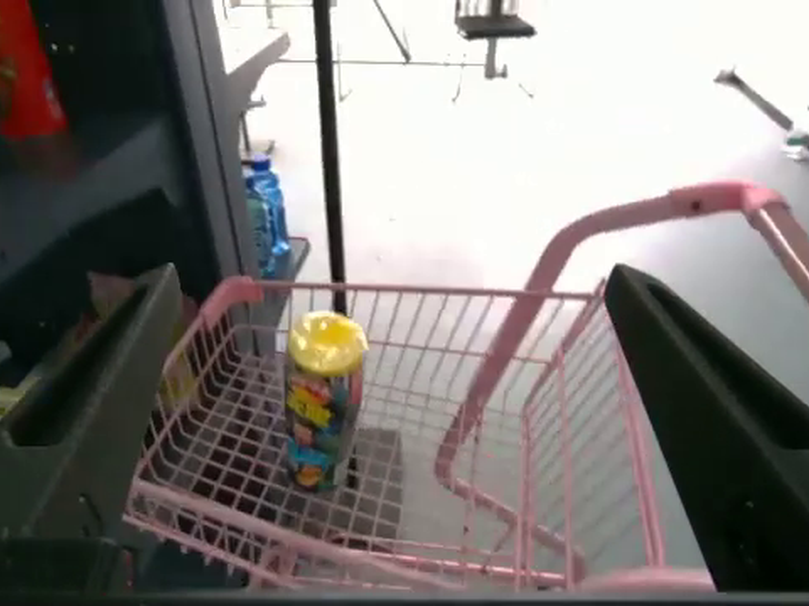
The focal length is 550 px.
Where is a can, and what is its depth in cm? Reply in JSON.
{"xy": [327, 339], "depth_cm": 47.8}
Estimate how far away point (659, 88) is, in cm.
329.0
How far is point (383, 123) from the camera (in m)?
3.129
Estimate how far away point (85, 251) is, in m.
0.747
